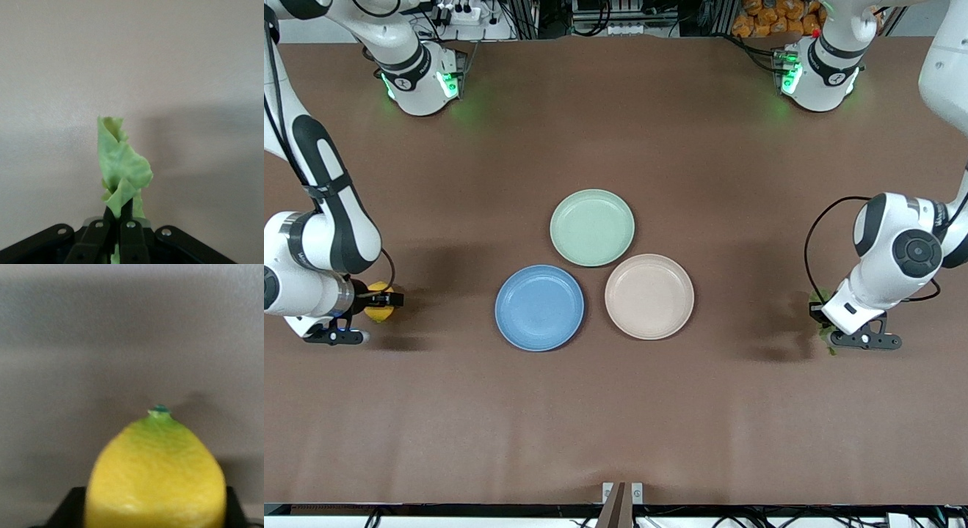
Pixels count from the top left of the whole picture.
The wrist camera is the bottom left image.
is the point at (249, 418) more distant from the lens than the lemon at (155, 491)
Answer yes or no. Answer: yes
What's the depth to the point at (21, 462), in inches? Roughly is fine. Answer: Its depth is about 7 inches.
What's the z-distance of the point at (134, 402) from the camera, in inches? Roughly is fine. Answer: That's 6 inches.
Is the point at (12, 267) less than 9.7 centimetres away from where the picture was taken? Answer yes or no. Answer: no
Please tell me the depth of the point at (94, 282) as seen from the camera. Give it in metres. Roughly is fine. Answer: I'd estimate 0.14 metres.
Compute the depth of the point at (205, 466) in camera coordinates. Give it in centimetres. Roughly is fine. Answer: It's about 12 centimetres away.
